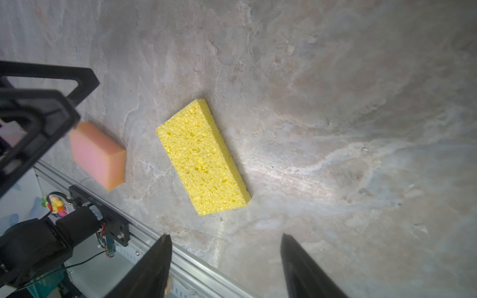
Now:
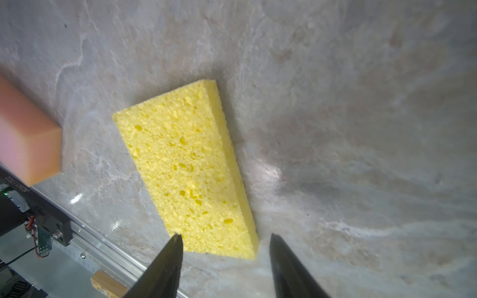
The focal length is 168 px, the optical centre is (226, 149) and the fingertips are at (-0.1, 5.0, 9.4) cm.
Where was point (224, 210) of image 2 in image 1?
[220, 173]
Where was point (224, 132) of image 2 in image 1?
[213, 125]
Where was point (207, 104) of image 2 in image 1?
[200, 110]
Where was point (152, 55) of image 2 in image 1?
[173, 94]
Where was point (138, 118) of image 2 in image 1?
[168, 128]
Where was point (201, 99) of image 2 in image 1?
[196, 108]
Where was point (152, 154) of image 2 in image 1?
[177, 147]
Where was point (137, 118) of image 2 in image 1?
[168, 128]
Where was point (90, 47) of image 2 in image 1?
[142, 98]
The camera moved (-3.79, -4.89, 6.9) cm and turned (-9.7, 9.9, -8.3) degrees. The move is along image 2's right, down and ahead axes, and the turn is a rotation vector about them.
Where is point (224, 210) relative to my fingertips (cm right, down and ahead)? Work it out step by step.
Match in image 1: (220, 173)
Lens distortion: small
Corrected for the turn = (220, 173) rotated by (9.7, -9.9, 8.3) degrees = (189, 141)
Disparity in y = 141 − 210 = -69 px
Pixels from centre = 141 − 149 = -8 px
Depth = (focal length × move down − pixels from centre × move ahead) ÷ disparity = (168 × (-4.89) − (-8) × 6.9) ÷ (-69) = (-821.52 − (-55.2)) ÷ (-69) = -766.32 ÷ (-69) = 11.1 cm
Right of the camera ≈ -0.1 cm
Down from the camera ≈ 3.8 cm
Offset = (right, down, depth) − fingertips = (-0.1, 3.8, 11.1) − (-0.1, 5.0, 9.4) = (0.0, -1.2, 1.7) cm
Between the fingers? no
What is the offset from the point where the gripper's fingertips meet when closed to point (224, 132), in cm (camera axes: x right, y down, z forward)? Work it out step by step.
Match in image 1: (213, 125)
Lens distortion: small
Corrected for the turn = (213, 125) rotated by (9.7, -9.9, 8.3) degrees = (188, 90)
Disparity in y = 90 − 132 = -42 px
Pixels from centre = 90 − 149 = -59 px
Depth = (focal length × move down − pixels from centre × move ahead) ÷ disparity = (168 × (-4.89) − (-59) × 6.9) ÷ (-42) = (-821.52 − (-407.1)) ÷ (-42) = -414.42 ÷ (-42) = 9.9 cm
Right of the camera = (x − centre x) × depth ÷ focal length = (224 − 226) × 9.9 ÷ 168 = -0.1 cm
Down from the camera = (y − centre y) × depth ÷ focal length = (132 − 149) × 9.9 ÷ 168 = -1.0 cm
Offset = (right, down, depth) − fingertips = (-0.1, -1.0, 9.9) − (-0.1, 5.0, 9.4) = (0.0, -6.0, 0.5) cm
Between the fingers? no
